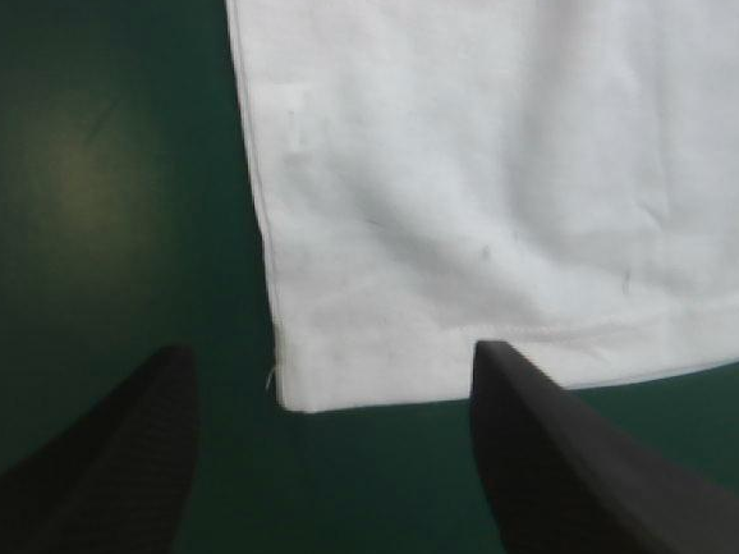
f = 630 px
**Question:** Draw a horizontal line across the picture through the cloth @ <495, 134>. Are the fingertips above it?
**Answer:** No

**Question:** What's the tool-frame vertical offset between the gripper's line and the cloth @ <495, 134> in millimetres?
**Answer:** Up by 30 millimetres

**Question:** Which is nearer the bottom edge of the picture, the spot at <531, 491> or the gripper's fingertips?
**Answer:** The spot at <531, 491>

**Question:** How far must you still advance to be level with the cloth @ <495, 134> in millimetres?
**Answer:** 79 millimetres

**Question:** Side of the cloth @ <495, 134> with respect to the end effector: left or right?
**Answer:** Right

